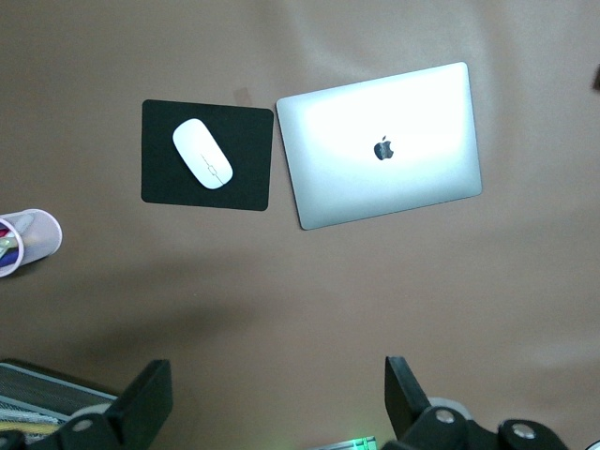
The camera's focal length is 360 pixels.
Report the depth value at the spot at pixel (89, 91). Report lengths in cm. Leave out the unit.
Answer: 56.1
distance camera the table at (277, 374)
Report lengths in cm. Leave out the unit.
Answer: 64.8
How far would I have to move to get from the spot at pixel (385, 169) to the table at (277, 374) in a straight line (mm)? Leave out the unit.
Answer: 404
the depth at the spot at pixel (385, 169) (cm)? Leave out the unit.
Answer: 58.6
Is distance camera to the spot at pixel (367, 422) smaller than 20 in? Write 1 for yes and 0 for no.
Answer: 0
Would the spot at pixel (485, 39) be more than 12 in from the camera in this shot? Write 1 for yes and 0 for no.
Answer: 1
